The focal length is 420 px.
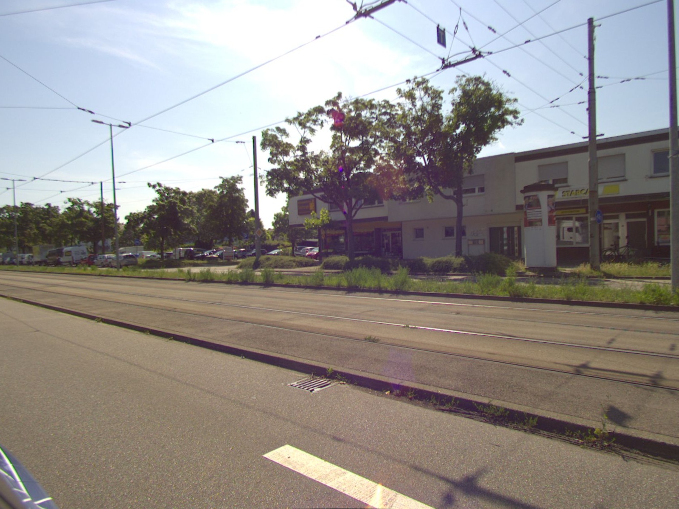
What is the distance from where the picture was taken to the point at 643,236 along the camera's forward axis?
82.4 ft

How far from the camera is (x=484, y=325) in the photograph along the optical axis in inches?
297

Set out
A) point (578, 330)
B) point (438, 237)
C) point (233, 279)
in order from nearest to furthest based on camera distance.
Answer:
point (578, 330)
point (233, 279)
point (438, 237)

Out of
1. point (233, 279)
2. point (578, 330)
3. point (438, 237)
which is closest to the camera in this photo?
point (578, 330)

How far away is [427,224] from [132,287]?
865 inches

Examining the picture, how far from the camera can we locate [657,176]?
2227cm

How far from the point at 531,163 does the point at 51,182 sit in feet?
91.9

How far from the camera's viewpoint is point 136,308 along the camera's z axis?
1223 cm

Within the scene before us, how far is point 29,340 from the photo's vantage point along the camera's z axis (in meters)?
8.01

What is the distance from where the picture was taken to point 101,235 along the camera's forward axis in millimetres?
57427

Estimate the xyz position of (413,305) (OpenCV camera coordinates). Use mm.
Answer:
(1850, 1240, 10540)

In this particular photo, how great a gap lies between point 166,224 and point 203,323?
131 ft

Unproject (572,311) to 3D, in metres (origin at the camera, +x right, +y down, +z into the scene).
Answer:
(4.95, 1.16, 8.93)

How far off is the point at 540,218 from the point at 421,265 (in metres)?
6.53

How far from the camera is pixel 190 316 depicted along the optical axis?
403 inches

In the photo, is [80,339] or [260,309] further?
[260,309]

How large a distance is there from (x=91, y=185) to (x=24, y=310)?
46.0 ft

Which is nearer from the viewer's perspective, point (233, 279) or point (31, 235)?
point (233, 279)

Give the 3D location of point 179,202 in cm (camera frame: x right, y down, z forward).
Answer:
(-1787, -565, 4747)

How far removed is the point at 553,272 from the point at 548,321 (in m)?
13.4

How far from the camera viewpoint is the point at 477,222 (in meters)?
30.9

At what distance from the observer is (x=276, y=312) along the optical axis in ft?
33.0

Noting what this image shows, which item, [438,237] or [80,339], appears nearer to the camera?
[80,339]
